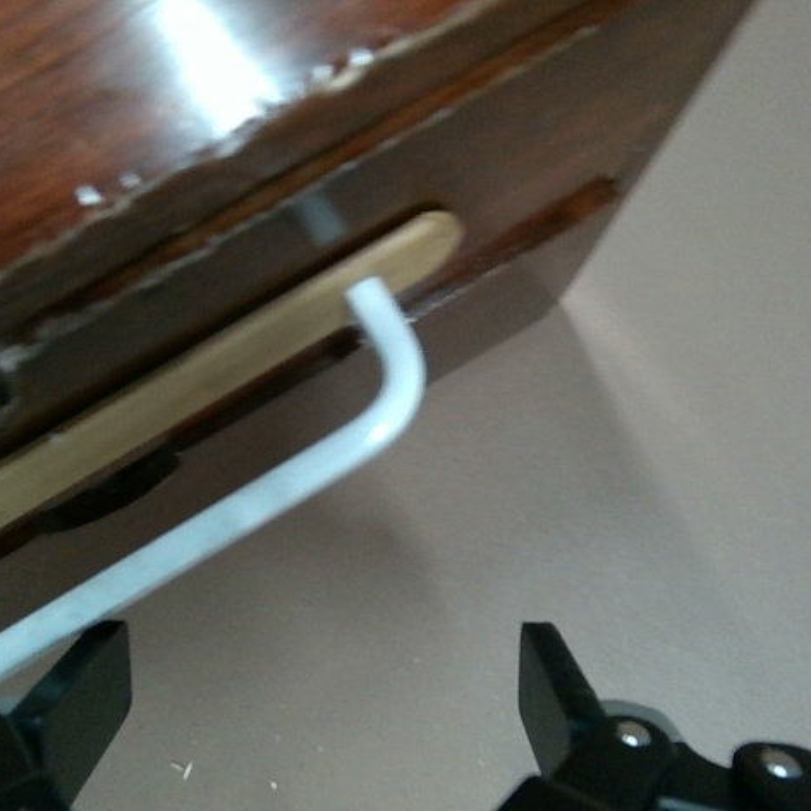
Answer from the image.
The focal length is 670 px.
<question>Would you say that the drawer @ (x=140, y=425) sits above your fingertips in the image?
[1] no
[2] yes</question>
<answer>2</answer>
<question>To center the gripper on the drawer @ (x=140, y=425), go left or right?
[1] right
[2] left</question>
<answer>2</answer>
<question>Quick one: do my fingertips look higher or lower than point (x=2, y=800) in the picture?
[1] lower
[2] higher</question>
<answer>2</answer>
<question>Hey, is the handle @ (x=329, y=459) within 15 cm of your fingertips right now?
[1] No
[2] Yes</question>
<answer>2</answer>
